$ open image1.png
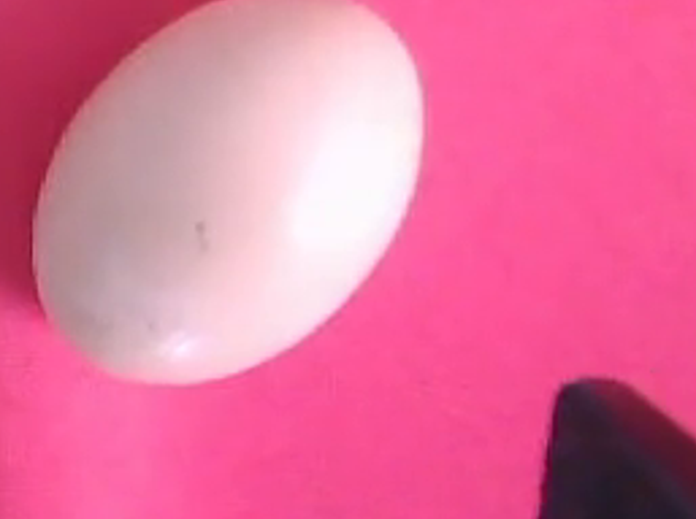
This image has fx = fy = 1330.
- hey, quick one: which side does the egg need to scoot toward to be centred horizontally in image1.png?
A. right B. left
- A
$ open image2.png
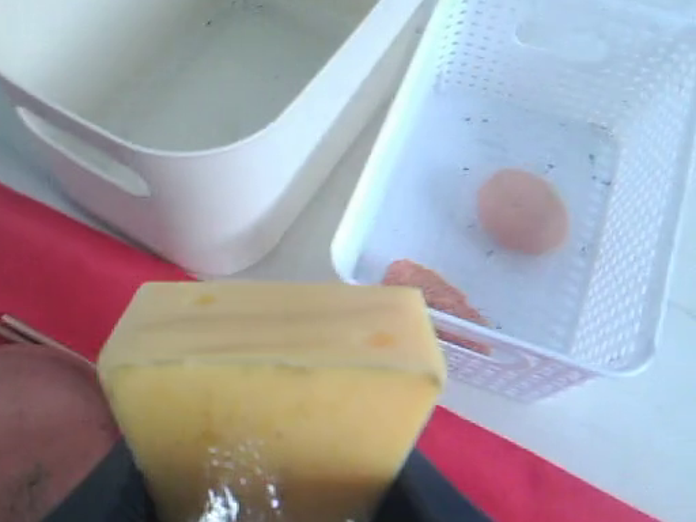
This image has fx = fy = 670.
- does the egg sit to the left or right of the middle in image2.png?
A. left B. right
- B
